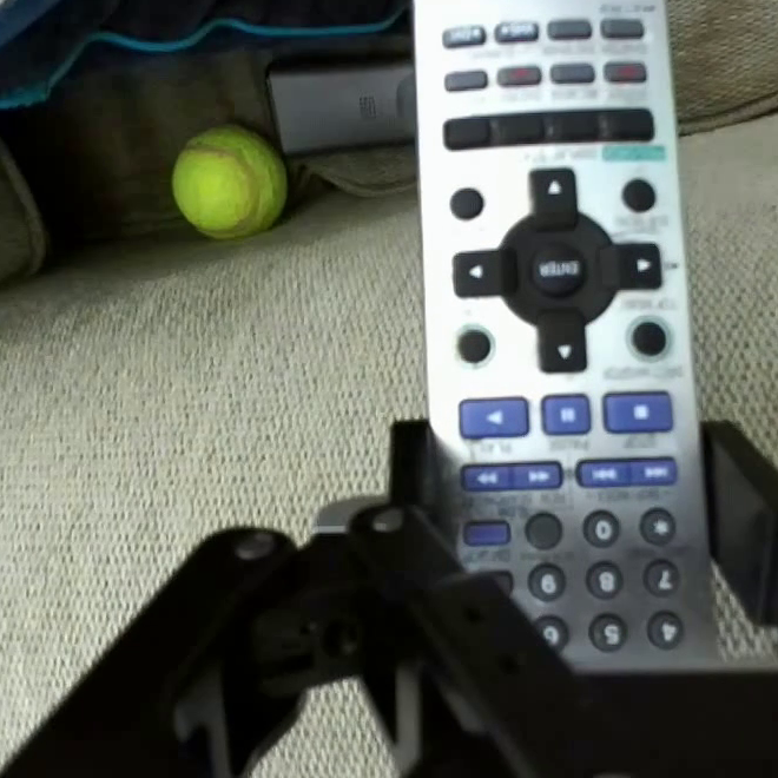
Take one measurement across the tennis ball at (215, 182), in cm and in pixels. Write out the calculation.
Actual size ≈ 6.2 cm
Endpoints: (173, 182), (287, 182)
Apparent size = 287 - 173 = 114 px
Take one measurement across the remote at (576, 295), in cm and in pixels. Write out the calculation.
Actual size ≈ 5.1 cm
Endpoints: (424, 308), (686, 287)
Apparent size = √((686 - 424)² + (308 - 287)²) = 263 px
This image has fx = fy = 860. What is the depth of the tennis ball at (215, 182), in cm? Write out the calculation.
Distance = focal length · actual size / apparent size = 860 · 6.2 / 114 = 46.8 cm
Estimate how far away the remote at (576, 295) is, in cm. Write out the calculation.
Distance = focal length · actual size / apparent size = 860 · 5.1 / 263 = 16.7 cm
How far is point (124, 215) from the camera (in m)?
0.533
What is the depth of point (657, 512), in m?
0.162
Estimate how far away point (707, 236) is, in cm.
29.0
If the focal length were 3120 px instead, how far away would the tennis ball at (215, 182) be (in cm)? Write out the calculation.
Distance = focal length · actual size / apparent size = 3120 · 6.2 / 114 = 169.7 cm
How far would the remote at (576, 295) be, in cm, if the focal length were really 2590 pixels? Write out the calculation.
Distance = focal length · actual size / apparent size = 2590 · 5.1 / 263 = 50.2 cm
